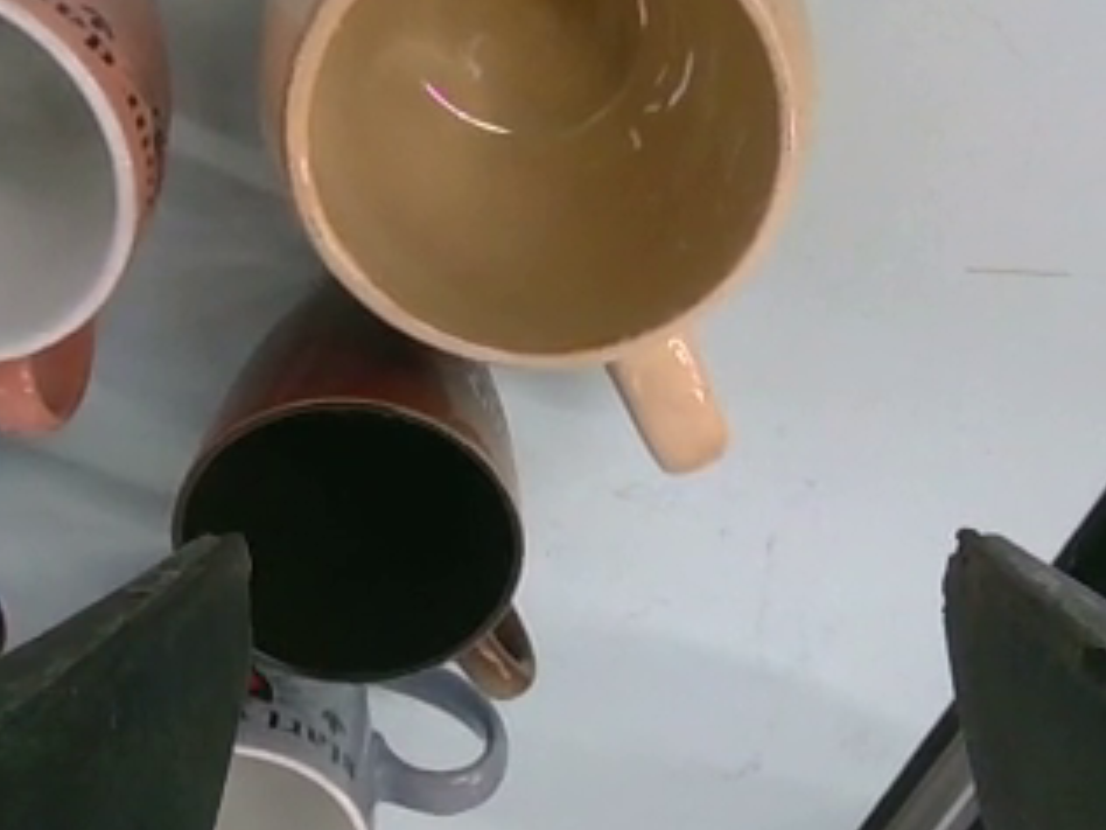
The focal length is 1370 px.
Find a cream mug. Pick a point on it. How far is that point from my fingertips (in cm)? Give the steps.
Where the fingertips would meet: pixel (597, 562), depth: about 14.9 cm
Cream mug: pixel (537, 40), depth: about 29.9 cm
Forward = object depth - fingertip depth = 29.9 - 14.9 = 15.0 cm
Right of the fingertips: about -1.5 cm
Down from the fingertips: about -9.6 cm
Straight-line distance = sqrt(forward^2 + right^2 + down^2) = sqrt(15.0^2 + (-1.5)^2 + (-9.6)^2) = 17.9 cm
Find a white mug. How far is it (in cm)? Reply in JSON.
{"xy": [309, 775], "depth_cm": 28.9}
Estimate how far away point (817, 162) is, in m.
0.325
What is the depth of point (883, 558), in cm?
38.6
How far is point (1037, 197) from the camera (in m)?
0.335
